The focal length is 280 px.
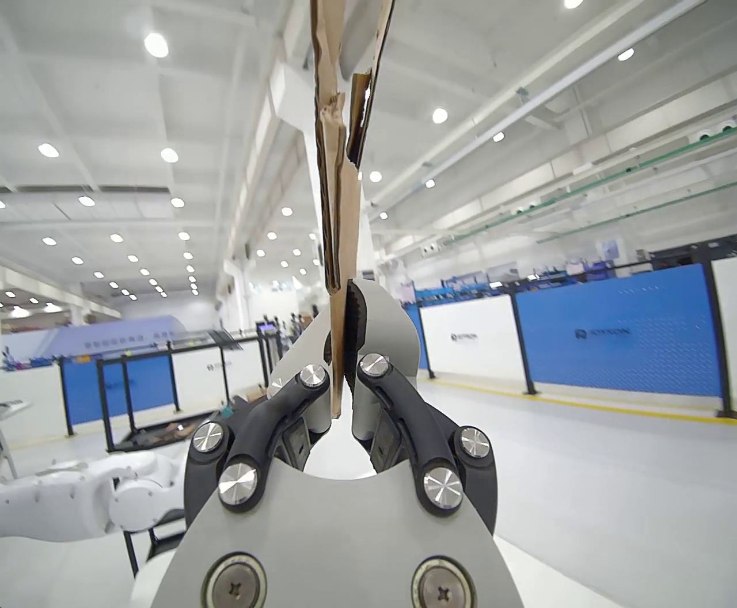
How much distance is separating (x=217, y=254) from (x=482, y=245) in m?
5.36

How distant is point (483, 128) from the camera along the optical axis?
3931mm

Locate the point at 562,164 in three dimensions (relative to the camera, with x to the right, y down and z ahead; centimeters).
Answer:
(350.9, -224.8, 429.5)

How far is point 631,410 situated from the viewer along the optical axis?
2014 millimetres

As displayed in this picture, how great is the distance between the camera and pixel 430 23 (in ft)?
8.68

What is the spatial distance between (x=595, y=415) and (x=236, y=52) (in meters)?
4.75

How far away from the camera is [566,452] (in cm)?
170.2

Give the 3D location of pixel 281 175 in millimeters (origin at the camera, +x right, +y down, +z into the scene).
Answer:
(-1177, -2072, 4601)

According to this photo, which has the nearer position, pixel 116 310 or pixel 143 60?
pixel 143 60

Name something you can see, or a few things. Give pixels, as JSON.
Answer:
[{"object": "carton", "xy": [337, 220]}]

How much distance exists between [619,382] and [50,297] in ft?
26.80

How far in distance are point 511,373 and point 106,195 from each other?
601.8cm

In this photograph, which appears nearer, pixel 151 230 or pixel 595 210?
pixel 595 210

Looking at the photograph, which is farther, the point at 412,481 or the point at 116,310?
the point at 116,310

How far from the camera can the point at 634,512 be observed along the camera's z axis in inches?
44.43

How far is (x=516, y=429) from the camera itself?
6.970ft

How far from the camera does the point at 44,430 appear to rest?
305.1 cm

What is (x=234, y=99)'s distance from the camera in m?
3.25
